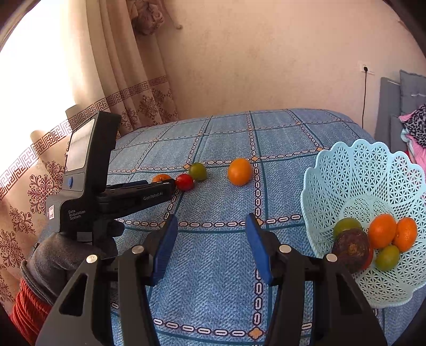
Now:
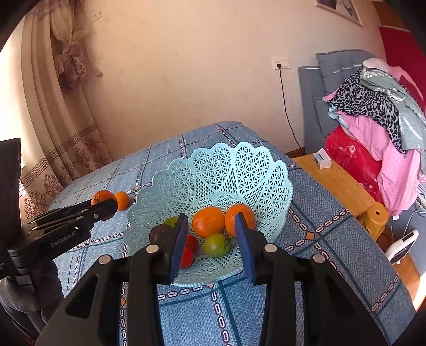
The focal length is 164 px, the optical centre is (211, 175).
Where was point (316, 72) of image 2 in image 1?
[396, 88]
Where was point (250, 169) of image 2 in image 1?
[402, 181]
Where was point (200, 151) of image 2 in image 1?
[362, 142]
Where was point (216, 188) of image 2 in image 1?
[369, 189]
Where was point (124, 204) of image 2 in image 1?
[247, 178]
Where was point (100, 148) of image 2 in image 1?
[167, 102]
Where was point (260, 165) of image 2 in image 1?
[412, 181]
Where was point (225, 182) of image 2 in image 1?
[377, 187]
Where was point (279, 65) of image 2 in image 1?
[365, 68]
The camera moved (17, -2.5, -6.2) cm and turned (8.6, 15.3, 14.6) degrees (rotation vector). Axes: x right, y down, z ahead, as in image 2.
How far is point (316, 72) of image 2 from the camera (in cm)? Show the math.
Same point in image 1: (396, 88)
Lens distortion: too large to triangulate
Estimated depth ≈ 98.3 cm
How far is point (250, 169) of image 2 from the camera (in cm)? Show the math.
Same point in image 1: (402, 181)
Lens distortion: too large to triangulate
Estimated depth ≈ 23.6 cm
